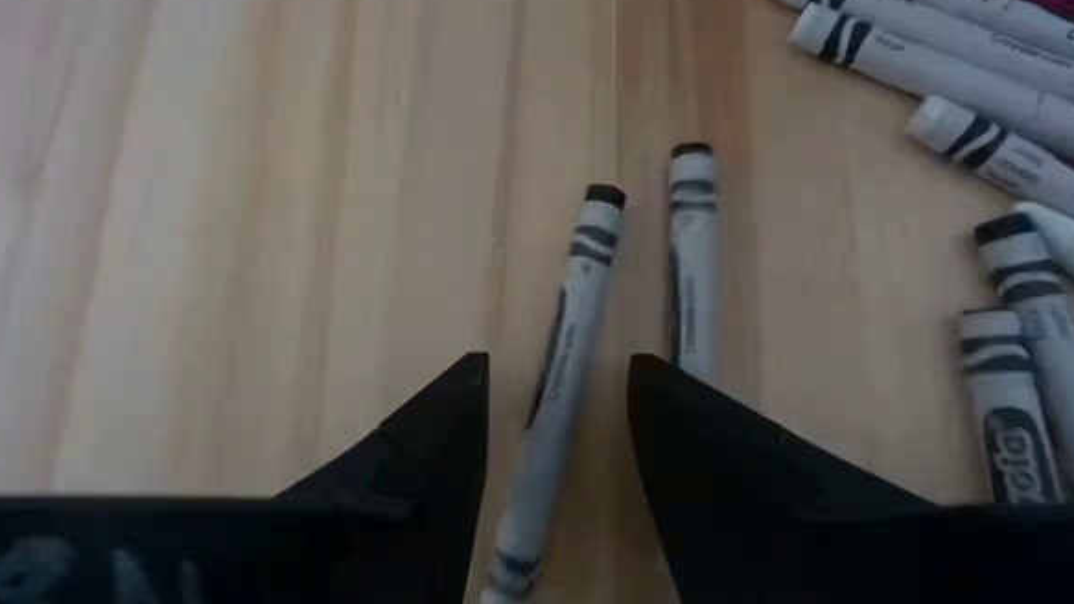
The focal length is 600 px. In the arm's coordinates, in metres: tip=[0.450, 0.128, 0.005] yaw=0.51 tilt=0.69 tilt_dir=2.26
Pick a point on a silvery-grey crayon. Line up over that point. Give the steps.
Silvery-grey crayon: at (520, 538)
Spot straight below the gripper: (566, 384)
Gap right in the image ≈ -0.009 m
Gap up in the image ≈ -0.027 m
Image right, in the arm's axes = (cos(yaw), sin(yaw)) = (cos(0.51), sin(0.51)) = (0.873, 0.488)
Image up, in the arm's axes = (-sin(yaw), cos(yaw)) = (-0.488, 0.873)
Move = gap right × image right + gap up × image up = -0.009 × (0.873, 0.488) + (-0.027) × (-0.488, 0.873) = (0.005, -0.028) m
New position = tip + move = (0.450, 0.128) + (0.005, -0.028) = (0.455, 0.100) m
Distance to move = √(0.005² + (-0.028)²) = 0.028 m
Lined up before moving (within 0.02 m)? 0.028 ≥ 0.02, so no
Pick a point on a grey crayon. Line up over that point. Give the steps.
Grey crayon: at (995, 354)
Spot straight below the gripper: (566, 384)
Gap right in the image ≈ 0.073 m
Gap up in the image ≈ 0.003 m
Image right, in the arm's axes = (cos(yaw), sin(yaw)) = (cos(0.51), sin(0.51)) = (0.873, 0.488)
Image up, in the arm's axes = (-sin(yaw), cos(yaw)) = (-0.488, 0.873)
Move = gap right × image right + gap up × image up = 0.073 × (0.873, 0.488) + 0.003 × (-0.488, 0.873) = (0.062, 0.038) m
New position = tip + move = (0.450, 0.128) + (0.062, 0.038) = (0.512, 0.166) m
Distance to move = √(0.062² + 0.038²) = 0.073 m
Lined up before moving (within 0.02 m)? 0.073 ≥ 0.02, so no
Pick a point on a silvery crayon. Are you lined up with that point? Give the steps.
Silvery crayon: at (975, 144)
Spot straight below the gripper: (566, 384)
Gap right in the image ≈ 0.077 m
Gap up in the image ≈ 0.042 m
Image right, in the arm's axes = (cos(yaw), sin(yaw)) = (cos(0.51), sin(0.51)) = (0.873, 0.488)
Image up, in the arm's axes = (-sin(yaw), cos(yaw)) = (-0.488, 0.873)
Move = gap right × image right + gap up × image up = 0.077 × (0.873, 0.488) + 0.042 × (-0.488, 0.873) = (0.047, 0.074) m
New position = tip + move = (0.450, 0.128) + (0.047, 0.074) = (0.497, 0.202) m
Distance to move = √(0.047² + 0.074²) = 0.088 m
Lined up (within 0.02 m)? 0.088 ≥ 0.02, so no
